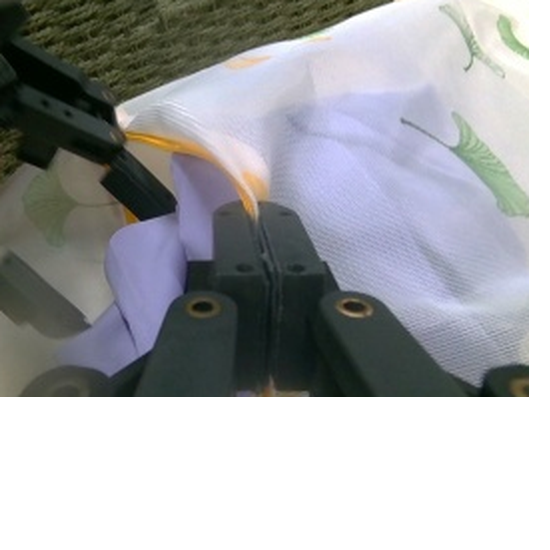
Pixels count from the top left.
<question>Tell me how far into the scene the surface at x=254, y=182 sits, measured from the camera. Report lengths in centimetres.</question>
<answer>14.0</answer>
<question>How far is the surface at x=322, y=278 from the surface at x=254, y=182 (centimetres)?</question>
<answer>6.3</answer>
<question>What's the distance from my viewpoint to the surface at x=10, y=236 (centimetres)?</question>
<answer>25.2</answer>
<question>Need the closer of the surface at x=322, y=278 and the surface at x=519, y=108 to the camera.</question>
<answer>surface at x=322, y=278</answer>
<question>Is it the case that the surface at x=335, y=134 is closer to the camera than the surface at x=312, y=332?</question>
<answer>No</answer>
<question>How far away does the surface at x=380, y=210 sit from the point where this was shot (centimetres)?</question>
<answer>17.0</answer>
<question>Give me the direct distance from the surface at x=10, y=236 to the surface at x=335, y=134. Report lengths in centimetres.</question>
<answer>20.3</answer>
